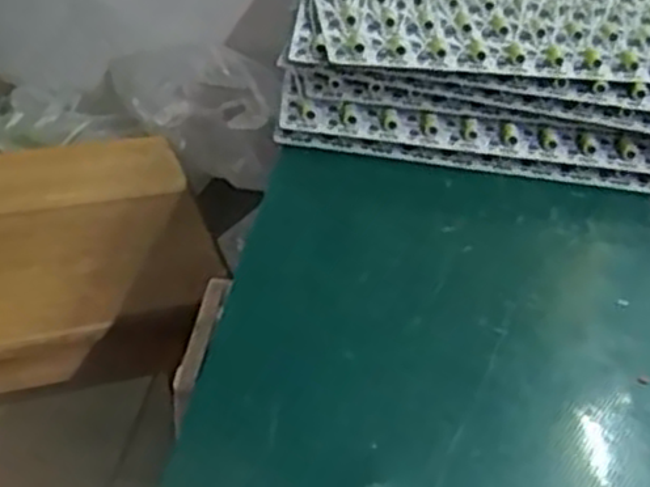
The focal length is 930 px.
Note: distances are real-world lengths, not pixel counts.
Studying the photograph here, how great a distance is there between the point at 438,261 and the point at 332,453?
138mm

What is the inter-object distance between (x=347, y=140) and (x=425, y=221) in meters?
0.071

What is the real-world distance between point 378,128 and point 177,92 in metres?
1.074

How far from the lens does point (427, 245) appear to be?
1.509 ft

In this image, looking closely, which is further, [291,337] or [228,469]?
[291,337]

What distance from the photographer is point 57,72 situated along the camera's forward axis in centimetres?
167.1

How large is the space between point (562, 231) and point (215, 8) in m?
1.157

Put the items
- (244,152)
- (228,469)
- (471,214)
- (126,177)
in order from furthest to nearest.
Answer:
(244,152) > (126,177) > (471,214) > (228,469)

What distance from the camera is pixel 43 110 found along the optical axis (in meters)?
1.625

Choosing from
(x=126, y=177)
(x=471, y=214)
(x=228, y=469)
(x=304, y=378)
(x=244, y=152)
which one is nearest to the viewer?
(x=228, y=469)

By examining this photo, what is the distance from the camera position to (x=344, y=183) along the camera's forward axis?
1.643 ft

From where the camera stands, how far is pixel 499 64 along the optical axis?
516 millimetres

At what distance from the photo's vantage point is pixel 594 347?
0.407 m

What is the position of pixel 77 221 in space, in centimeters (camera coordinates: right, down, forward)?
(-20.9, -1.8, 79.6)

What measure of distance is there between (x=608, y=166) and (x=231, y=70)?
40.45 inches

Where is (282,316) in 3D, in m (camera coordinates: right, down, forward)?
(-0.019, 0.032, 0.409)

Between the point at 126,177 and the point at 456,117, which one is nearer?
the point at 456,117

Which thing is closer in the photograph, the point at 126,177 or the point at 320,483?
the point at 320,483

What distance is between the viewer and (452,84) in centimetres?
51.9

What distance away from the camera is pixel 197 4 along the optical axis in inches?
60.99

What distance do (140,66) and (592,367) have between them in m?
1.367

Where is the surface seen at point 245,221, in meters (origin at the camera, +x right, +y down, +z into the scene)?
(-0.114, -0.031, 1.355)

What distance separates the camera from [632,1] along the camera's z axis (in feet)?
1.993
